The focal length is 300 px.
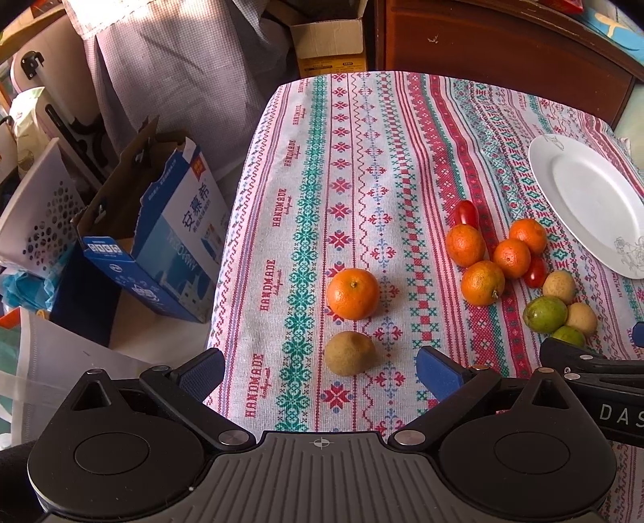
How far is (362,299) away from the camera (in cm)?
17.6

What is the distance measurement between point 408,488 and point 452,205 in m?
0.235

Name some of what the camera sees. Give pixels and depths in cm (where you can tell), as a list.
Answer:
- cardboard box [330, 44]: 40.5 cm
- white perforated basket [36, 217]
- open blue carton [161, 241]: 40.1 cm
- brown fruit [349, 353]: 15.9 cm

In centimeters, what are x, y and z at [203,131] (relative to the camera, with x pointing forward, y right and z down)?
(46.9, -21.7, -26.6)

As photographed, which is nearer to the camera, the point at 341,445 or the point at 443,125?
the point at 341,445

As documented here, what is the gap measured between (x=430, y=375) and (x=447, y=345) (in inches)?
2.60

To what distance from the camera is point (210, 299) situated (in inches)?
22.38

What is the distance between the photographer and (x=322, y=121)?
30.1cm

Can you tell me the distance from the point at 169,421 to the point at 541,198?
32.8cm

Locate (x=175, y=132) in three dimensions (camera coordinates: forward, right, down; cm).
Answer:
(42.5, -25.3, -24.9)

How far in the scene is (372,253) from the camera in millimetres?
215

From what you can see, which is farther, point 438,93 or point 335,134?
point 438,93

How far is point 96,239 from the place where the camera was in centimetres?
32.2

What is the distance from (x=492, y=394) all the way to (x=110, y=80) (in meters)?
0.614

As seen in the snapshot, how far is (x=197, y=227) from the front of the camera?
0.488 m

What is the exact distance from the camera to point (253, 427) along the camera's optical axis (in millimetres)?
157

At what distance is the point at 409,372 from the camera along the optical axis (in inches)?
6.75

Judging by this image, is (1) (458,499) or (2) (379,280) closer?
(1) (458,499)
